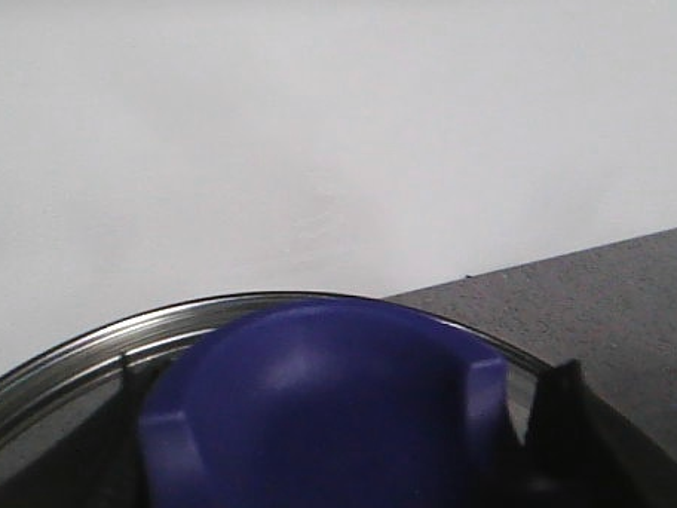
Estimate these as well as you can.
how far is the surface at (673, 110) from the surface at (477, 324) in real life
Roughly 23.0 cm.
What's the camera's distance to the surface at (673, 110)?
Roughly 55.6 cm.
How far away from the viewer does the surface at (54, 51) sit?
Roughly 33.6 cm.
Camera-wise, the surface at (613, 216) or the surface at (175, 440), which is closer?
The surface at (175, 440).
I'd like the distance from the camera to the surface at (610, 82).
Roughly 50.7 cm.
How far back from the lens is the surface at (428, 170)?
Roughly 48.0 cm.
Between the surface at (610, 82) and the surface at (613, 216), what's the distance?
Roughly 13.7 cm.
